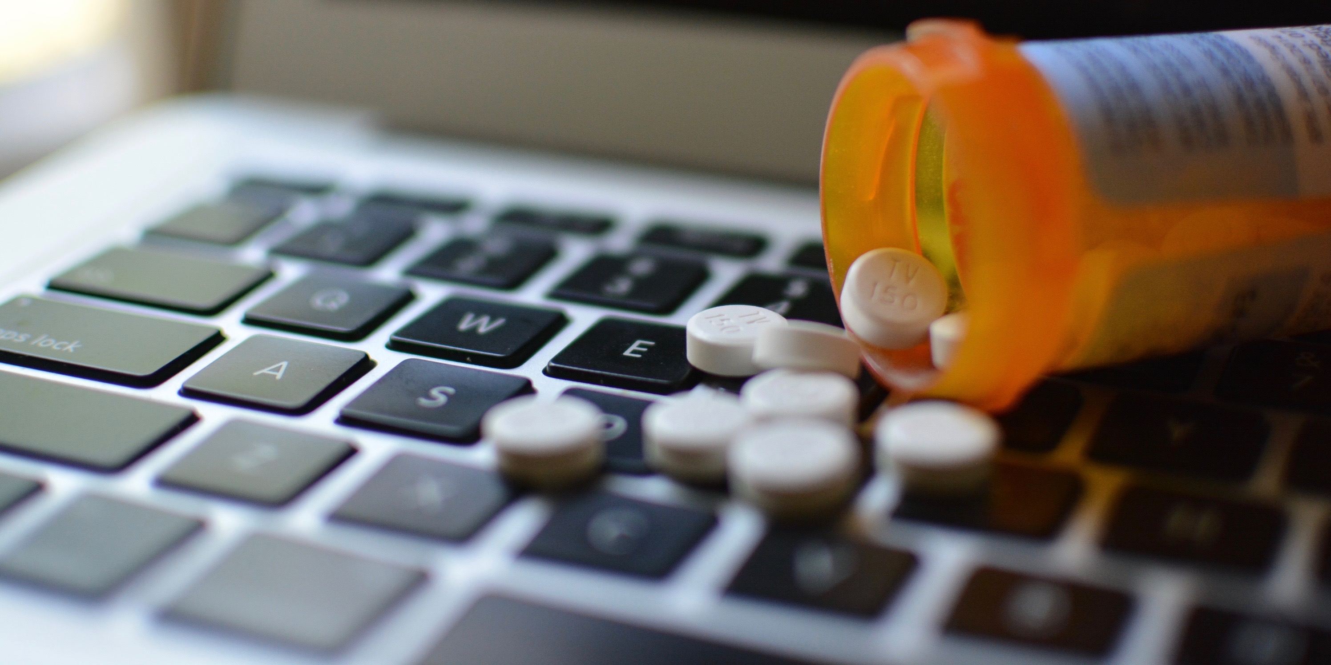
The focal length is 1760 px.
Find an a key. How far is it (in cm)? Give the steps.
Position in the image: (294, 592)
Edge pixels: (167, 610), (422, 579)
Size in the image = sqrt((422 - 167)**2 + (610 - 579)**2) = 257 px
Real size ~ 2.1 cm
Distance = focal length * real size / size in the image = 1760 * 2.1 / 257 = 14.4 cm
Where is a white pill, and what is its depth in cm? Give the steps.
Position in the image: (795, 467)
Edge pixels: (727, 467), (859, 467)
Size in the image = 859 - 727 = 132 px
Real size ~ 1.1 cm
Distance = focal length * real size / size in the image = 1760 * 1.1 / 132 = 14.7 cm
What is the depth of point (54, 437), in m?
0.164
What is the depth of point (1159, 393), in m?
0.169
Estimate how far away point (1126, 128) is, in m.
0.156
